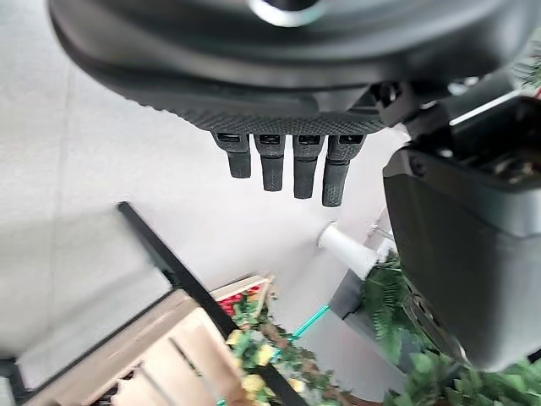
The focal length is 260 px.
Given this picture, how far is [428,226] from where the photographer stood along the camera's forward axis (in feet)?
0.220

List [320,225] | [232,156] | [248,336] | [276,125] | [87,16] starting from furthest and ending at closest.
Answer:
1. [320,225]
2. [248,336]
3. [232,156]
4. [276,125]
5. [87,16]

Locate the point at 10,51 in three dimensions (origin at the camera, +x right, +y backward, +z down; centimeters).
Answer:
(-42.4, -38.8, -24.9)

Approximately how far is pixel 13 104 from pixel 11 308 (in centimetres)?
47.2

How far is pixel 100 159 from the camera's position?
1.865 feet

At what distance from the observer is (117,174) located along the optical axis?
24.16 inches

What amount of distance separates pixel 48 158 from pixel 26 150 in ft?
0.114

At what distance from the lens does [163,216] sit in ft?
2.540

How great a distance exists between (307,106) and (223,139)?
69 mm

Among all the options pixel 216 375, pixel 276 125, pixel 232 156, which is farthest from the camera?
pixel 216 375

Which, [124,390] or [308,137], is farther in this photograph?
[124,390]

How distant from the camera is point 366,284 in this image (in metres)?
1.691

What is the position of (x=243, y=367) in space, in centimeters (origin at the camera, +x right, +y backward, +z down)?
(-6.8, -44.3, 26.7)

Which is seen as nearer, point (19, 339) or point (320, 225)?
point (19, 339)

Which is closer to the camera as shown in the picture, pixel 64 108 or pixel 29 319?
pixel 64 108

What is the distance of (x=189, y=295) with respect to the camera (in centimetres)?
48.9

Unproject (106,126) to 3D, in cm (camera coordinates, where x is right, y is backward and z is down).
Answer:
(-37.3, -54.4, -17.9)

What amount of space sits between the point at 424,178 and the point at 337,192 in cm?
9.9

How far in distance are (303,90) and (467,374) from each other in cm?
159.4

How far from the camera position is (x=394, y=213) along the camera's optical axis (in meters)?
0.079

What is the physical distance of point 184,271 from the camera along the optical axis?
1.741ft

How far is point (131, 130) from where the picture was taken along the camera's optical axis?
0.583 meters

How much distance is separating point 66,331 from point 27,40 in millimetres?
731
